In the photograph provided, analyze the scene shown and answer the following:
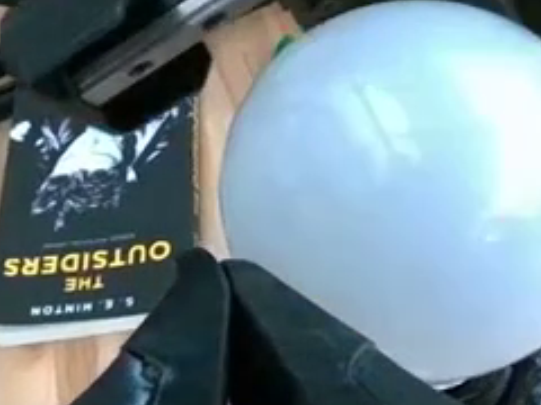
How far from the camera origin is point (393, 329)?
0.113 m

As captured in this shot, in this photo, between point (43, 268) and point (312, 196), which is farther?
point (43, 268)

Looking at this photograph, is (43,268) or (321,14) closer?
(321,14)

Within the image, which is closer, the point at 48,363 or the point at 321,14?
the point at 321,14

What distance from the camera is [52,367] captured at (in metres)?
0.445

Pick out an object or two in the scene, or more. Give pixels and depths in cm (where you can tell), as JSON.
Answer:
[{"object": "globe", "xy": [413, 183], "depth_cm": 10.7}, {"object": "black socket", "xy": [515, 392]}]

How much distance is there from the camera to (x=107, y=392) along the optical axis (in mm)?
65

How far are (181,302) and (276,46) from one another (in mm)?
463

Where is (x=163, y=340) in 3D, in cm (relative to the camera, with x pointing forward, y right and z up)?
(7.6, -1.1, -1.4)

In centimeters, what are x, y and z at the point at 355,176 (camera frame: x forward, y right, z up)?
(10.9, 1.2, 0.4)

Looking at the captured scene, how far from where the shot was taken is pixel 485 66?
0.362 feet

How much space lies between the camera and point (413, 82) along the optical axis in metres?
0.109

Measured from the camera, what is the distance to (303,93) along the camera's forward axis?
113 mm

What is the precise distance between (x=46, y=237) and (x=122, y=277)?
0.217ft

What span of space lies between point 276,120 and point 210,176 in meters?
0.379

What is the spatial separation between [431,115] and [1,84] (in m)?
0.537

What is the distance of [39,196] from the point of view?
489mm

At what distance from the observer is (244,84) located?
0.528 meters
